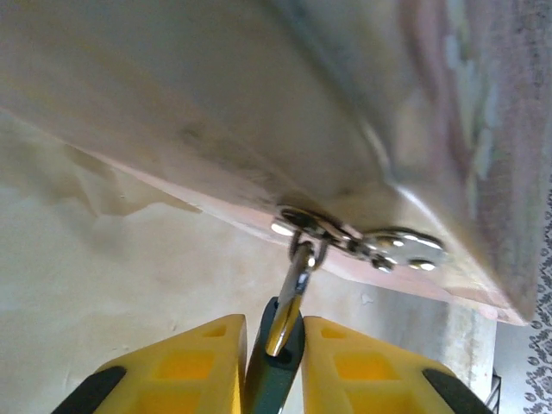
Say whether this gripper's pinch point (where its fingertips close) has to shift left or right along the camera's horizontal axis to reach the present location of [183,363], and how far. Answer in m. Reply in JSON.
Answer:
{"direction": "left", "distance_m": 0.020}

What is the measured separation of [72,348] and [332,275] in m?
0.126

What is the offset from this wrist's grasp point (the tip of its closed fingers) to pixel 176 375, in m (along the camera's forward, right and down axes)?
(-0.020, -0.021, 0.002)

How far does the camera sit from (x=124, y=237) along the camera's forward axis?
0.330 feet

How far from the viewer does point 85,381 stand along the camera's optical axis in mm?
60

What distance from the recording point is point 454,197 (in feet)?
0.173

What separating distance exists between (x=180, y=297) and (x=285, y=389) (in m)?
0.054

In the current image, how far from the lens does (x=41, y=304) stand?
8.6 cm

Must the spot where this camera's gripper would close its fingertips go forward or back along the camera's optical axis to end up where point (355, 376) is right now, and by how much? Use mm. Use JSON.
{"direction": "back", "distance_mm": 21}

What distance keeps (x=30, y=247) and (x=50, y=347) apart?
27 mm

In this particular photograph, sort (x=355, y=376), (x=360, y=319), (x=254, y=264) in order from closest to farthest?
(x=355, y=376)
(x=254, y=264)
(x=360, y=319)

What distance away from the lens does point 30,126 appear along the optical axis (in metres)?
0.082

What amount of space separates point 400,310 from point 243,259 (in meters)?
0.167

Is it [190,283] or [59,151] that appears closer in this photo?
[59,151]

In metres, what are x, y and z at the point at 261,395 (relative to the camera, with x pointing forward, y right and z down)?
(0.075, -0.002, 0.041)

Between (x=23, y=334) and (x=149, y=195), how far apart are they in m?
0.048

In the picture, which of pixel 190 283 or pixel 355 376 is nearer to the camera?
pixel 355 376

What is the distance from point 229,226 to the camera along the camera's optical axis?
0.129 metres

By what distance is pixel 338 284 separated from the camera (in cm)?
18.7

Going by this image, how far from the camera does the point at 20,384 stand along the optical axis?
0.084 meters

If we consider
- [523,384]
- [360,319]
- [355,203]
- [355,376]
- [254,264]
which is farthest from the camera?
[523,384]

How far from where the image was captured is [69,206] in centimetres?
8.9

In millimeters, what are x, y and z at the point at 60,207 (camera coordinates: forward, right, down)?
(88, -55, -1)

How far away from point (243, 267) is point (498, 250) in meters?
0.087

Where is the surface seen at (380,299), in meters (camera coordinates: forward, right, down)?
(0.227, 0.074, 0.060)

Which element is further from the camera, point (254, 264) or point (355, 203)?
point (254, 264)

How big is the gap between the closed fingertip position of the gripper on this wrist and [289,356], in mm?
20
